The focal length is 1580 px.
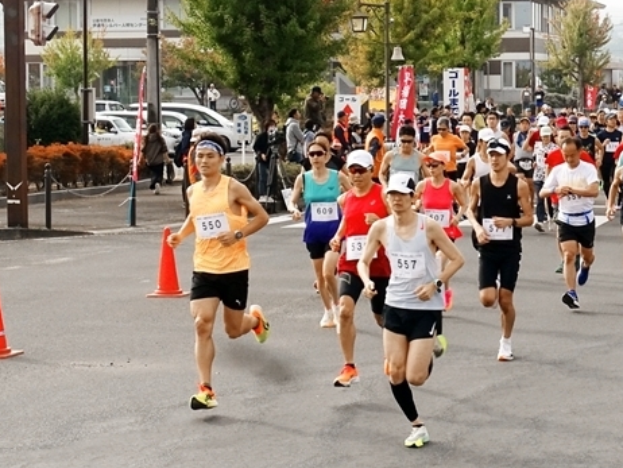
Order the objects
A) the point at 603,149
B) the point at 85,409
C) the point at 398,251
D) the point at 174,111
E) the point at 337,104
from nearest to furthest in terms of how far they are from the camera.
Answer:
the point at 398,251, the point at 85,409, the point at 603,149, the point at 337,104, the point at 174,111

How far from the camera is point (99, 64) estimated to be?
7714 centimetres

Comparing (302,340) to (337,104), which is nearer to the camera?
(302,340)

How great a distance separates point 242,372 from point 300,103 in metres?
28.0

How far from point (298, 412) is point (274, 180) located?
17.8m

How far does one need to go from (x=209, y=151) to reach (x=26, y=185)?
1593cm

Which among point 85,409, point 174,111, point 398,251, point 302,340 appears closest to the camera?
point 398,251

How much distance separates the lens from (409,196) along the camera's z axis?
1018cm

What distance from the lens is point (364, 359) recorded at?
1439cm

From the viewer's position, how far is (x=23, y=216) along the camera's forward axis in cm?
2517

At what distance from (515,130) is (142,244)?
1173cm

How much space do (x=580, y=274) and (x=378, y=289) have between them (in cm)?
560

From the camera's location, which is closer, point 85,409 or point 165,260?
point 85,409

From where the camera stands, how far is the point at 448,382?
44.0 ft

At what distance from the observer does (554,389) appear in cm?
1306

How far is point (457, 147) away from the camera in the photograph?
24740mm

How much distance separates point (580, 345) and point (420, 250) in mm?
5045

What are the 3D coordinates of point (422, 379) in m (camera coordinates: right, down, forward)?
(0.75, 0.98, 10.63)

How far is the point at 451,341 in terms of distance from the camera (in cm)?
1525

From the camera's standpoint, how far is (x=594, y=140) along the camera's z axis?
94.7 feet

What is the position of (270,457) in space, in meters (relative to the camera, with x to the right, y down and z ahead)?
(-0.28, 1.55, 10.98)

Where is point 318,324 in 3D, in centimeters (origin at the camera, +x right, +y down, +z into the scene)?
(8, 93, 1635)

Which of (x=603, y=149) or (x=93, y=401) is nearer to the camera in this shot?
(x=93, y=401)
